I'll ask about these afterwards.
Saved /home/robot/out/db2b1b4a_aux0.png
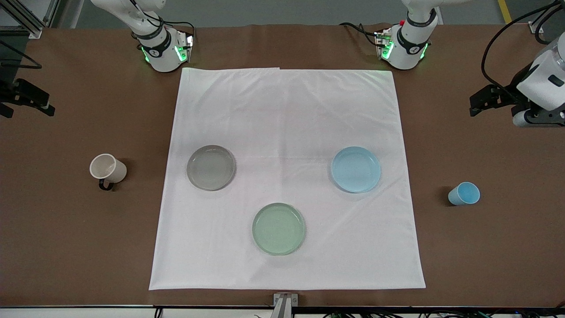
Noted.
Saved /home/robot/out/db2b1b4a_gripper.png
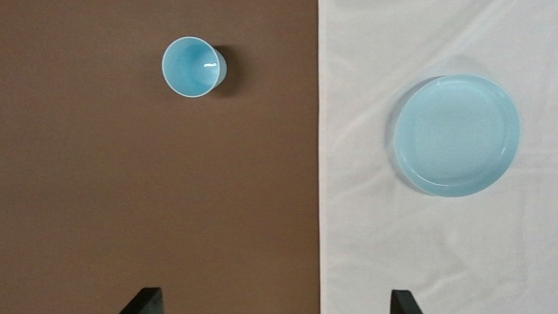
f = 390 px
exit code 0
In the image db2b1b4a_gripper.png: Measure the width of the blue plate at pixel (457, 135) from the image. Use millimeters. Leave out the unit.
194
